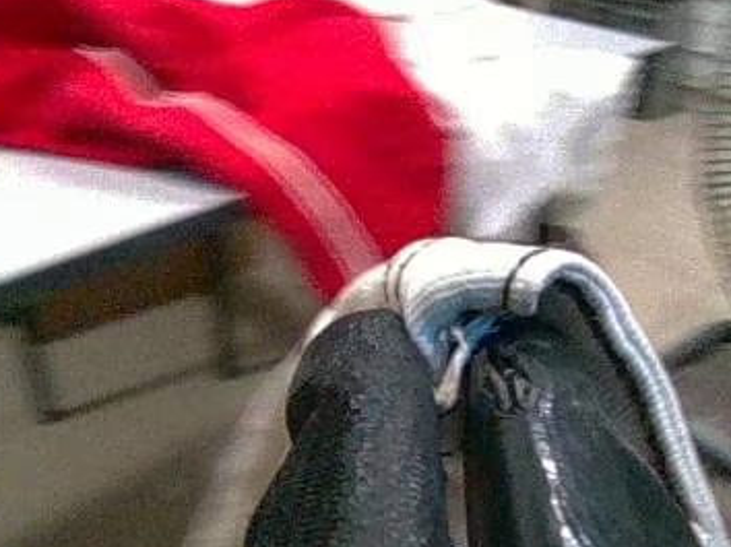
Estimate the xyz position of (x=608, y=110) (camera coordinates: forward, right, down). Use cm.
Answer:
(63.6, 18.3, -12.3)

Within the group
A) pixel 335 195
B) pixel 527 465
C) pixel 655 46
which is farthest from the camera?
pixel 655 46

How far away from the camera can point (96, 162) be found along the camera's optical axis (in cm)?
49.7

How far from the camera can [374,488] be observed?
63 millimetres

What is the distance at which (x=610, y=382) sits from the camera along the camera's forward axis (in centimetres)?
8.8

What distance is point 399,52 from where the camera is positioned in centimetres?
56.9

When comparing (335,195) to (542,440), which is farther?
(335,195)

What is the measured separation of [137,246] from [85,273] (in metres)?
0.031

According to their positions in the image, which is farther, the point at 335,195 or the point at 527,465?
the point at 335,195

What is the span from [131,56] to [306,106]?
0.118m

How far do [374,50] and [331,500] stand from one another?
0.505 metres

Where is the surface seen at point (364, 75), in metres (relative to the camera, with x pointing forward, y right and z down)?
(0.514, -0.001, -0.120)

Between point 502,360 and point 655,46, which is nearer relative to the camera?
point 502,360

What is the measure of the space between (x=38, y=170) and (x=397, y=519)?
1.553ft

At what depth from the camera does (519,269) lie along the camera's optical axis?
0.091 m

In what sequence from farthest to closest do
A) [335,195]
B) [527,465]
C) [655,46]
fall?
[655,46]
[335,195]
[527,465]

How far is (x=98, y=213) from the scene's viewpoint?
0.447 metres

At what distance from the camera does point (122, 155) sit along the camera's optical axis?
490mm

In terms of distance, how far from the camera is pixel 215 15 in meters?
0.540

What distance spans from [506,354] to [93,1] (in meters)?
0.498

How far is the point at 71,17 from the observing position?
0.523m

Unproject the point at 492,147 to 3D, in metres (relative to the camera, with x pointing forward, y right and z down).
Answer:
(0.555, 0.083, -0.083)

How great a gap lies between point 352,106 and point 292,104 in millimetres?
35
